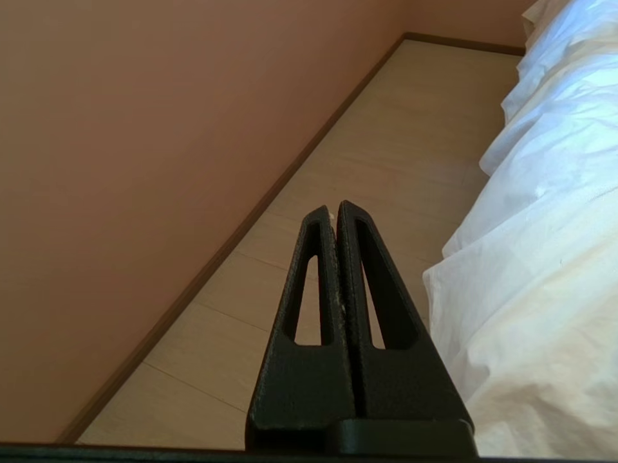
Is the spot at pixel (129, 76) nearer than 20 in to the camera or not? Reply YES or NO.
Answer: NO
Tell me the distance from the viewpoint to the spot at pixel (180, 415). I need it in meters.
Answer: approx. 0.873 m
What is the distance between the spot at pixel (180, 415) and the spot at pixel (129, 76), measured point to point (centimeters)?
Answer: approx. 67.9 cm
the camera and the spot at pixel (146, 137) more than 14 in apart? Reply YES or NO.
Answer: YES
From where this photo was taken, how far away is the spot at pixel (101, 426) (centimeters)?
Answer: approx. 85.7 cm
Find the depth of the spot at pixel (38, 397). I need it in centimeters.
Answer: approx. 71.6 cm
